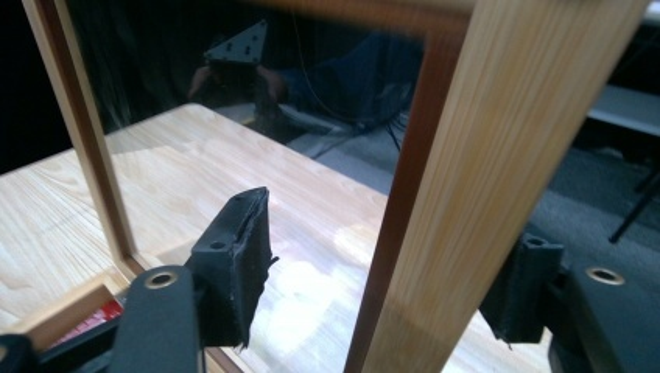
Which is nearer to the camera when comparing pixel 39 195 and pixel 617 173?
pixel 39 195

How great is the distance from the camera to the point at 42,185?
0.438 meters

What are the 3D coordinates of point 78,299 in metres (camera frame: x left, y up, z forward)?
(0.177, -0.080, 0.237)

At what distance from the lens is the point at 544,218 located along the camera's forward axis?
1335 mm

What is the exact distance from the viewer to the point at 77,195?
1.399ft

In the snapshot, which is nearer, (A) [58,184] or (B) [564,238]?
(A) [58,184]

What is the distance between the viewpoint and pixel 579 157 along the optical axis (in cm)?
167.1

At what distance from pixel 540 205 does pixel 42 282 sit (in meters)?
1.571

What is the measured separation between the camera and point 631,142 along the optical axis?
1.655 metres

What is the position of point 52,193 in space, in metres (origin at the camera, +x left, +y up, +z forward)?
(0.352, -0.009, 0.427)

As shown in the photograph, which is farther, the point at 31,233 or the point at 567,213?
the point at 567,213

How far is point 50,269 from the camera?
340 millimetres

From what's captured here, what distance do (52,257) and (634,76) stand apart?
2037 mm

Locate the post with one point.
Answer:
[483, 179]

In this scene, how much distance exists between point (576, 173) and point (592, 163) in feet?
0.474

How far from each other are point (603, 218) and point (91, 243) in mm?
1671

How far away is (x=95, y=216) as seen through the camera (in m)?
0.399

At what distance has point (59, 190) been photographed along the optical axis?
1.418 feet
